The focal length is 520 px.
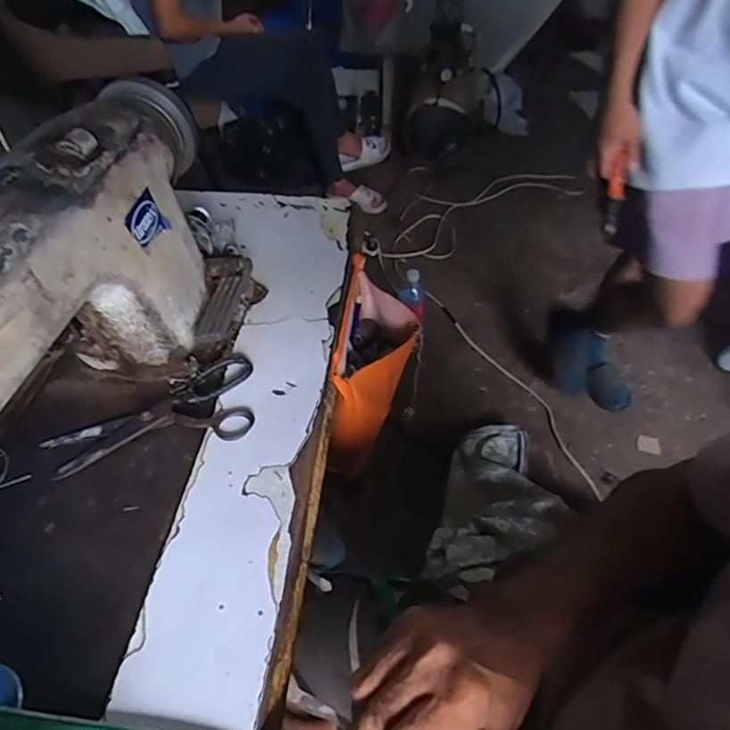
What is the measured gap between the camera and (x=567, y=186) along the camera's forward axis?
82.51 inches

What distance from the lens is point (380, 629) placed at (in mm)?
516

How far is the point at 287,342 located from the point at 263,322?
3.9 centimetres

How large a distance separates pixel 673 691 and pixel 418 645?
0.555 feet

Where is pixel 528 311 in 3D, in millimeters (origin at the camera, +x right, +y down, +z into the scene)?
(553, -179, 1739)

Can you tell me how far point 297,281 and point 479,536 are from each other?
28.27 inches

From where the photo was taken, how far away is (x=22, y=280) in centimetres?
29.7

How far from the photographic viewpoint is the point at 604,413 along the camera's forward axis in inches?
54.58

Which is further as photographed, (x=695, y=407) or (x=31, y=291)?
(x=695, y=407)

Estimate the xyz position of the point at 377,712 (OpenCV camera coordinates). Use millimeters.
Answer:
(7, 198, 293)

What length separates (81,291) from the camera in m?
0.349

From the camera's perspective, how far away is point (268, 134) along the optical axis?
82.03 inches

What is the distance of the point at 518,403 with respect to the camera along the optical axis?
1411mm

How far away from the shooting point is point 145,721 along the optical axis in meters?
0.319

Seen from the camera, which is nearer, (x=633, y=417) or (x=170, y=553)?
(x=170, y=553)

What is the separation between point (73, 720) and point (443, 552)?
2.540ft

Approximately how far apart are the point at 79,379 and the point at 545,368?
1.231 metres

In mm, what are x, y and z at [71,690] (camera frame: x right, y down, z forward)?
(-189, 210, 332)

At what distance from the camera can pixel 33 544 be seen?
0.399 m

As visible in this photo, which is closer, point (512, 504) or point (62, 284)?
point (62, 284)

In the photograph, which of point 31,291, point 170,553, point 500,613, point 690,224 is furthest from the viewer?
point 690,224

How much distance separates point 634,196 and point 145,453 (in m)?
0.831

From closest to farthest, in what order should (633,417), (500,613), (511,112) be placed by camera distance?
(500,613)
(633,417)
(511,112)
